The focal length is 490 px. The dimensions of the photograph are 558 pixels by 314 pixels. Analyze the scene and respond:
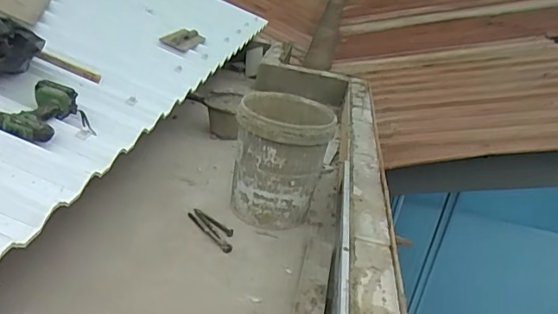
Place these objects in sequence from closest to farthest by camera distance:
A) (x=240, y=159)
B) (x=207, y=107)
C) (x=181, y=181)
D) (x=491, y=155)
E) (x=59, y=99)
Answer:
(x=59, y=99), (x=240, y=159), (x=181, y=181), (x=207, y=107), (x=491, y=155)

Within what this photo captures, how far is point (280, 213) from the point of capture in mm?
1491

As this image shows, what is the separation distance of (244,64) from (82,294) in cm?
176.7

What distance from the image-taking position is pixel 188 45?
7.243 ft

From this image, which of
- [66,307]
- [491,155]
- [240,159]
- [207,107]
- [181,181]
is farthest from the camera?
[491,155]

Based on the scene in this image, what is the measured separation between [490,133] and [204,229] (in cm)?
188.5

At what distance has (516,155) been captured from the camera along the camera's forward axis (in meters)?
2.615

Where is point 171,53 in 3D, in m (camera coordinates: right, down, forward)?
(-0.461, -0.442, 2.089)

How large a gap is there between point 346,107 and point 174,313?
1.534 meters

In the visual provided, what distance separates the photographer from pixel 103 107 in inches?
58.82

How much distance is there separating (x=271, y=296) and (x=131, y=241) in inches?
18.73

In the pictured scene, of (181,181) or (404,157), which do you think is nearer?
(181,181)

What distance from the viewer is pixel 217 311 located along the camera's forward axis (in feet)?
3.822

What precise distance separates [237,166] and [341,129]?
0.701 m

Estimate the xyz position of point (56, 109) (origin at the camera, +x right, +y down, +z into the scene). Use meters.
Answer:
(-0.621, -0.131, 1.361)

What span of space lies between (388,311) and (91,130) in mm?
919

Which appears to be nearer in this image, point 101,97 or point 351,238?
point 351,238

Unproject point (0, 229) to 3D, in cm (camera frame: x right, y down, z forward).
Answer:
(-55.0, 14.4, 96.3)

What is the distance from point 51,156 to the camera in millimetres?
1205

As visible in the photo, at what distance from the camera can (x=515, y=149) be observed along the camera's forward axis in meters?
2.568

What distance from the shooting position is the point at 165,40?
211.8 cm

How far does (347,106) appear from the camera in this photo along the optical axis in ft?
7.925

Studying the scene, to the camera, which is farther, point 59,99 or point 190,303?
point 59,99
